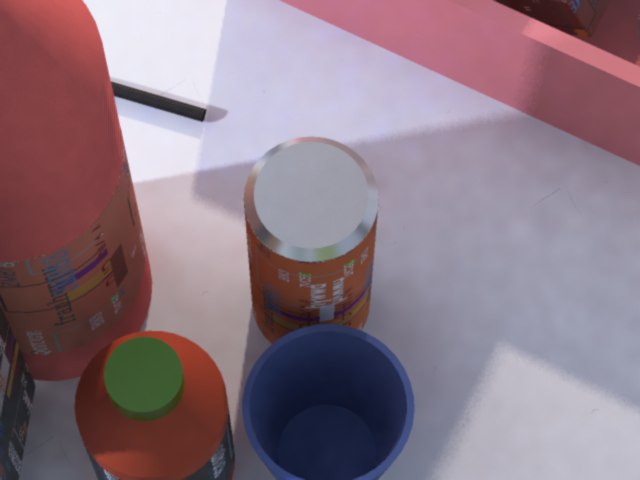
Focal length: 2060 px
Operator: Tell me the distance from the viewpoint to the cup located at [328, 405].
(a) 20 cm
(b) 43 cm
(c) 91 cm
(d) 194 cm
Robot: c
Operator: How far back from the lens is the can located at [310, 236]?
(a) 80 cm
(b) 117 cm
Robot: a
Operator: Estimate depth: the spot at pixel [471, 6].
(a) 90 cm
(b) 150 cm
Robot: a
Operator: how far away is the bottle located at [155, 411] from the camera in this shot
(a) 78 cm
(b) 181 cm
(c) 276 cm
(d) 119 cm
Robot: a
Operator: What's the distance to the spot at pixel [178, 349] from the camera position?
(a) 82 cm
(b) 52 cm
Robot: a
Operator: Please compute the straight-line distance between the bottle located at [155, 411] and the cup located at [328, 405].
(a) 15 cm
(b) 8 cm
(c) 2 cm
(d) 4 cm
Robot: a
Operator: For this image, determine the depth of the spot at pixel [612, 107].
(a) 193 cm
(b) 92 cm
Robot: b
Operator: Is the spot at pixel [5, 366] more distant from the camera than 40 cm?
(a) No
(b) Yes
Robot: b
